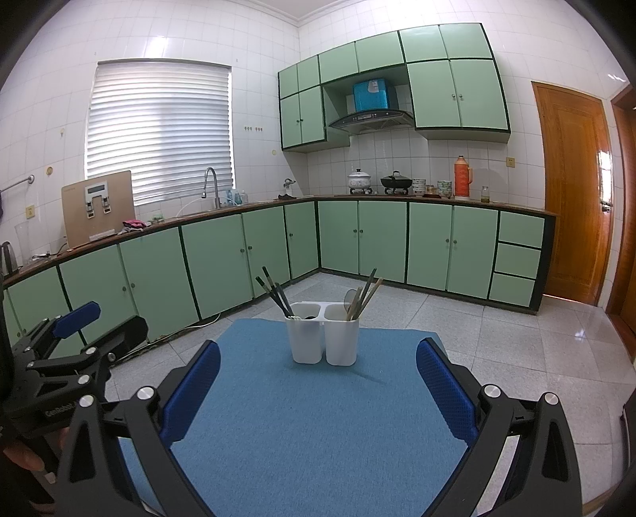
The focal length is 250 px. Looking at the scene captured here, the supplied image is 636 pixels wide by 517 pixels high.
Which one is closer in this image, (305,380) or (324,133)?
(305,380)

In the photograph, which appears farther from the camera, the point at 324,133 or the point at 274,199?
the point at 274,199

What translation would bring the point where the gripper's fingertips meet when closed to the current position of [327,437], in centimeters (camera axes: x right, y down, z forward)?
(1.4, 23.5, 20.3)

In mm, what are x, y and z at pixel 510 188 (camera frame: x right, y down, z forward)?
(1731, -743, 1603)

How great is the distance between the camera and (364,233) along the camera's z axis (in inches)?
84.11

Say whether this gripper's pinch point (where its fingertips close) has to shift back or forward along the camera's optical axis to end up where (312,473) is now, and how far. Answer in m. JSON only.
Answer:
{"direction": "forward", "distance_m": 0.136}

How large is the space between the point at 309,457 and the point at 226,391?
22.8 cm

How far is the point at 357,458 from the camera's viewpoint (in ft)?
0.940

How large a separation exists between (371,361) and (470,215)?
1518 mm

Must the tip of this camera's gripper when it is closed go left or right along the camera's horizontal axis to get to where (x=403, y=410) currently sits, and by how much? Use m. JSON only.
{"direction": "right", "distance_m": 0.152}

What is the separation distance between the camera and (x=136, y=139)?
1354 mm

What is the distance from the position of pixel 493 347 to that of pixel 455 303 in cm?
59.9

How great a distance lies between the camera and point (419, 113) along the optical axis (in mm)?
1538

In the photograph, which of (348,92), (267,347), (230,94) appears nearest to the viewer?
(267,347)

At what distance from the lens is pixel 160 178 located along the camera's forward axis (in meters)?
1.618

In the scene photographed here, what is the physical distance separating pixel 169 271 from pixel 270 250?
867 millimetres

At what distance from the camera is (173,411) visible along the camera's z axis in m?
0.067

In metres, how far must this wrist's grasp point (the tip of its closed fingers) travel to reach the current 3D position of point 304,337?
0.377

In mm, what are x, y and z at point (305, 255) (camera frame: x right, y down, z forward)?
(-121, -148, 2398)

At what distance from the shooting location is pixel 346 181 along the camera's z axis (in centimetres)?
269.1

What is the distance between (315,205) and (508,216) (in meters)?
1.769

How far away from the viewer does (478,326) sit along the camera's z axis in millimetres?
1372

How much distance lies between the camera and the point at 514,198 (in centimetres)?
159.8

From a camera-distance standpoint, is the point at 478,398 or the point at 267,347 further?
the point at 267,347

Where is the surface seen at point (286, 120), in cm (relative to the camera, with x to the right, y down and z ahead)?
(-35.8, -170.8, 238.4)

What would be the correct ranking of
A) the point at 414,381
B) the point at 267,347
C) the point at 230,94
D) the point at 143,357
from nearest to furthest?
the point at 414,381, the point at 267,347, the point at 143,357, the point at 230,94

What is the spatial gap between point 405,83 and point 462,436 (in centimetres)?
274.3
